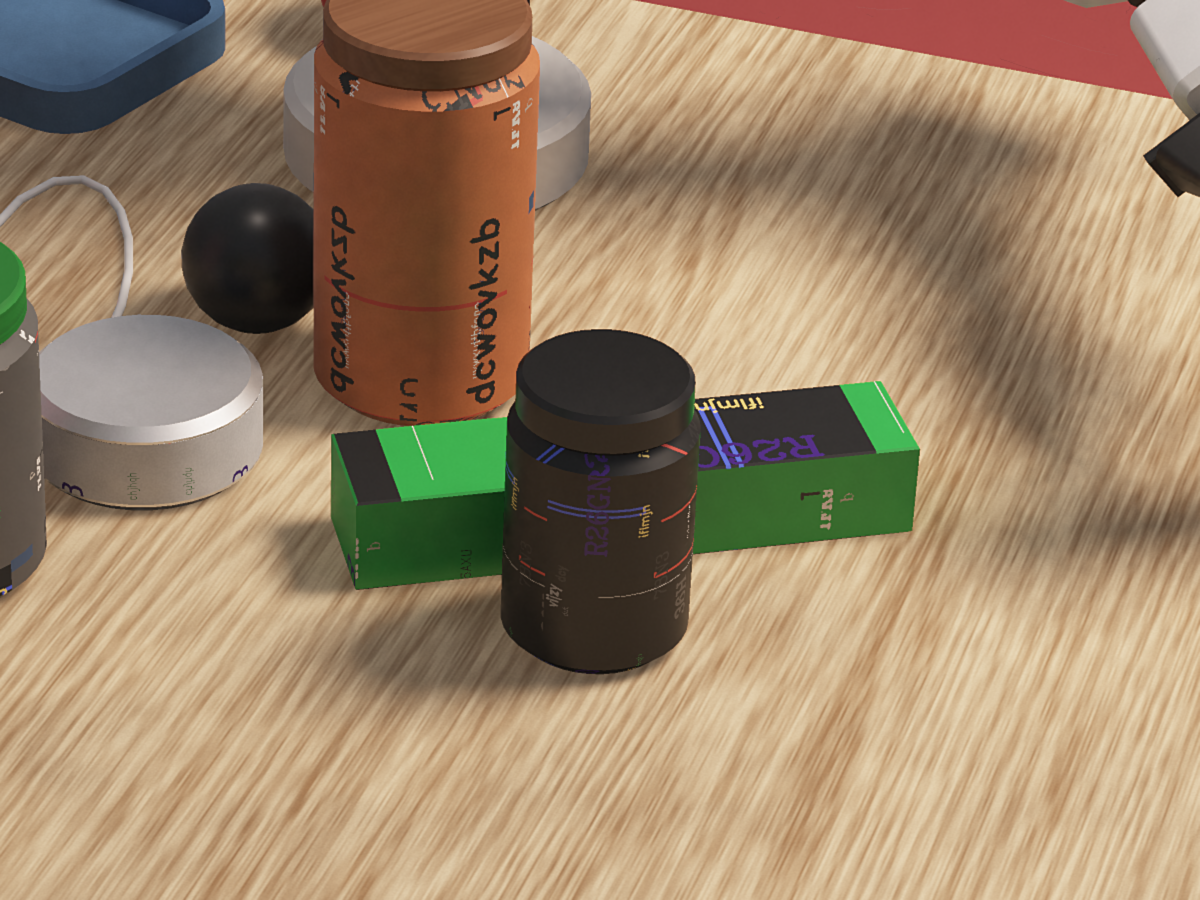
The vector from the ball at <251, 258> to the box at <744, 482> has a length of 0.22 m.
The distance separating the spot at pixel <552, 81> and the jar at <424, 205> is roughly 0.23 m.
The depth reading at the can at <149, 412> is 1.41 m.
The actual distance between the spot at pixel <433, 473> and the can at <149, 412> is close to 0.11 m.
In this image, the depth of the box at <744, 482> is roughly 1.40 m.
